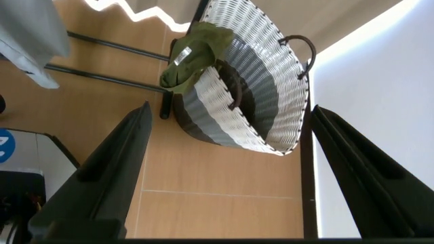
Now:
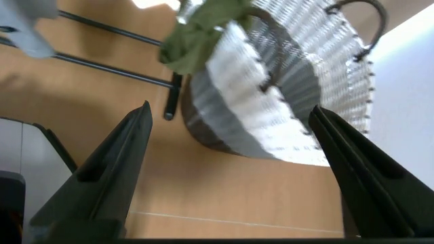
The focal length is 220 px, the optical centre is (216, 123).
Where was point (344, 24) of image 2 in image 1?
[290, 52]
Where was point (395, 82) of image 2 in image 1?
[340, 82]
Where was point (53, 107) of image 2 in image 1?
[73, 113]
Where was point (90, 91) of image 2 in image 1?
[101, 99]
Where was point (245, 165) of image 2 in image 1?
[226, 151]
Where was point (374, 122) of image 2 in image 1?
hidden
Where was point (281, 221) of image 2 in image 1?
[254, 192]
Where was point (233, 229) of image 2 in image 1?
[217, 199]
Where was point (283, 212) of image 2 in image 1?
[256, 185]
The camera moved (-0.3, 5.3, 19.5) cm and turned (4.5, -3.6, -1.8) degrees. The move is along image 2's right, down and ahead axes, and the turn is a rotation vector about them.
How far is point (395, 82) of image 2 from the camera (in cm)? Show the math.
Same point in image 1: (340, 82)
Lens distortion: small
With the camera's turn undone = (340, 82) rotated by (-4.5, 3.6, 1.8) degrees = (358, 103)
Parallax in x = 358 − 395 = -37 px
Pixels from centre = 358 − 216 = 142 px
Depth = (focal length × move right − pixels from centre × move ahead) / parallax = (220 × (-0.3) − 142 × 19.5) / (-37) = (-66 − 2769) / (-37) = -2835 / (-37) = 76.6 cm
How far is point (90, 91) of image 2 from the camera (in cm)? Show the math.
Same point in image 1: (101, 99)
Lens distortion: small
With the camera's turn undone = (101, 99) rotated by (-4.5, 3.6, 1.8) degrees = (119, 114)
Parallax in x = 119 − 90 = 29 px
Pixels from centre = 119 − 216 = -97 px
Depth = (focal length × move right − pixels from centre × move ahead) / parallax = (220 × (-0.3) − (-97) × 19.5) / 29 = (-66 − (-1891.5)) / 29 = 1825.5 / 29 = 62.9 cm
